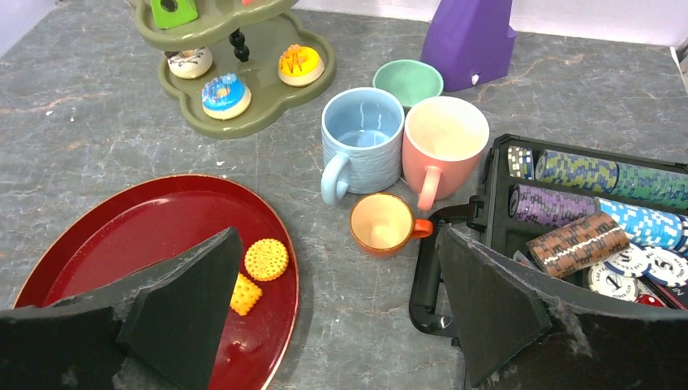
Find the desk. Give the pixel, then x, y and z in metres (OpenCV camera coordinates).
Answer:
[90,121], at (-0.383, -0.114, 0.528)

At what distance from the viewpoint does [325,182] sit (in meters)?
0.365

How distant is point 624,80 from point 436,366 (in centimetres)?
48.6

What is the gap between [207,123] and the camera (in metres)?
0.495

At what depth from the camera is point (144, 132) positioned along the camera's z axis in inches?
20.06

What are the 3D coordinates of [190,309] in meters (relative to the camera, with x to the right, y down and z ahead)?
(-0.043, 0.032, 0.099)

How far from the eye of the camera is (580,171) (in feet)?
1.165

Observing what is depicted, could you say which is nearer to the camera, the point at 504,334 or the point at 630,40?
the point at 504,334

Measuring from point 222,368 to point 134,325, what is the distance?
31.2 centimetres

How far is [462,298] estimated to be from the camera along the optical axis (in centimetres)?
12.0

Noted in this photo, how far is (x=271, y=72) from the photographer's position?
1.772 ft

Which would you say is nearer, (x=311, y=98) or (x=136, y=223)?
(x=136, y=223)

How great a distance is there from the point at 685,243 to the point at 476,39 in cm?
31.0

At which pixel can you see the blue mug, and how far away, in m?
(360, 134), 0.447 m

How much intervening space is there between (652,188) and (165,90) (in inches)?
24.73

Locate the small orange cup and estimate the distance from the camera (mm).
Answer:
(383,223), 354 mm

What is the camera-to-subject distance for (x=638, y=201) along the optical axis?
13.72 inches

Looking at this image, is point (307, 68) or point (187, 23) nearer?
point (187, 23)

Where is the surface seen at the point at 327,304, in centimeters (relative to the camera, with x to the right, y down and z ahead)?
(-1.6, 11.4, 36.9)

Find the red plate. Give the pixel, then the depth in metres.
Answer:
(138, 236), 0.421 metres

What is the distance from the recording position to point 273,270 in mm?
376

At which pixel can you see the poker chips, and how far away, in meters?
[600,171], 0.352 meters
